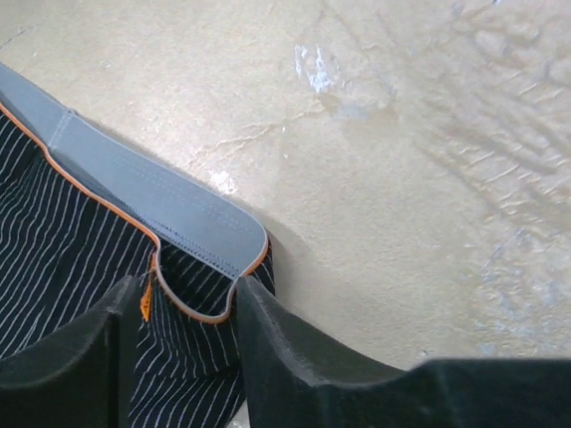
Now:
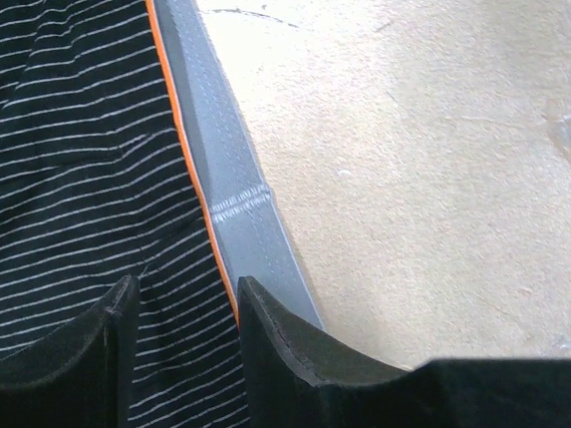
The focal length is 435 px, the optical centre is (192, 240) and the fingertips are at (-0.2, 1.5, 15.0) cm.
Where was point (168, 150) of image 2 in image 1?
[0, 120]
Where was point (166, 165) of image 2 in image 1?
[3, 129]
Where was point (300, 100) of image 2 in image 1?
[62, 52]
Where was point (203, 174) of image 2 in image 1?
[28, 125]
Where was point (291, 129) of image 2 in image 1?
[67, 69]
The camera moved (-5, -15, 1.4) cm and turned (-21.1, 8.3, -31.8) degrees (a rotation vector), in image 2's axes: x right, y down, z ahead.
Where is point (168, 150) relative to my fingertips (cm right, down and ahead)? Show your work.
Match in image 1: (0, 120)
Lens distortion: small
Without the rotation = (0, 120) rotated by (21.1, -8.3, 31.8) degrees = (40, -238)
Shift in y = -238 - 150 = -388 px
Pixels from centre = -238 - 240 = -478 px
Depth = (focal length × move down - pixels from centre × move ahead) / shift = (435 × (-15) - (-478) × 1.4) / (-388) = (-6525 - (-669.2)) / (-388) = -5855.8 / (-388) = 15.1 cm
Right of the camera = (x - centre x) × depth / focal length = (168 - 192) × 15.1 / 435 = -0.8 cm
Down from the camera = (y - centre y) × depth / focal length = (150 - 240) × 15.1 / 435 = -3.1 cm
Offset = (right, down, depth) - fingertips = (-0.8, -3.1, 15.1) - (-0.2, 1.5, 15.0) = (-0.6, -4.6, 0.1) cm
Between the fingers? no
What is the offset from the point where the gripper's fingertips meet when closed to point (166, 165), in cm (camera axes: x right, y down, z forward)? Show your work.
Match in image 1: (3, 129)
Lens distortion: small
Without the rotation = (3, 129) rotated by (21.1, -8.3, 31.8) degrees = (38, -221)
Shift in y = -221 - 165 = -386 px
Pixels from centre = -221 - 240 = -461 px
Depth = (focal length × move down - pixels from centre × move ahead) / shift = (435 × (-15) - (-461) × 1.4) / (-386) = (-6525 - (-645.4)) / (-386) = -5879.6 / (-386) = 15.2 cm
Right of the camera = (x - centre x) × depth / focal length = (166 - 192) × 15.2 / 435 = -0.9 cm
Down from the camera = (y - centre y) × depth / focal length = (165 - 240) × 15.2 / 435 = -2.6 cm
Offset = (right, down, depth) - fingertips = (-0.9, -2.6, 15.2) - (-0.2, 1.5, 15.0) = (-0.7, -4.1, 0.2) cm
Between the fingers? no
